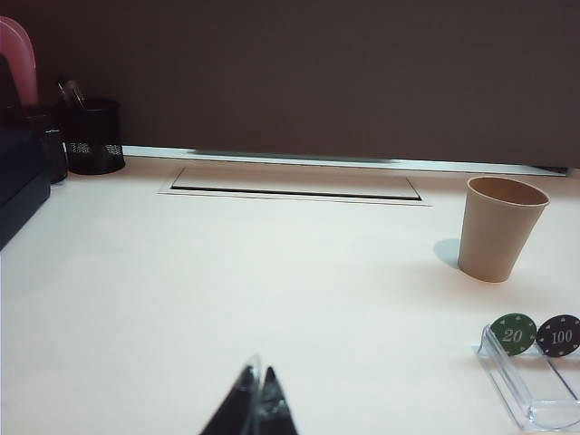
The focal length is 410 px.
Question: Which direction, left or right, would a camera pan that heads away from the tan paper cup? Format: JSON
Answer: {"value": "left"}

Question: Where should a robot be, right or left of the tan paper cup, to pull it away from the side edge of the picture it's nearest? Format: JSON
Answer: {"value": "left"}

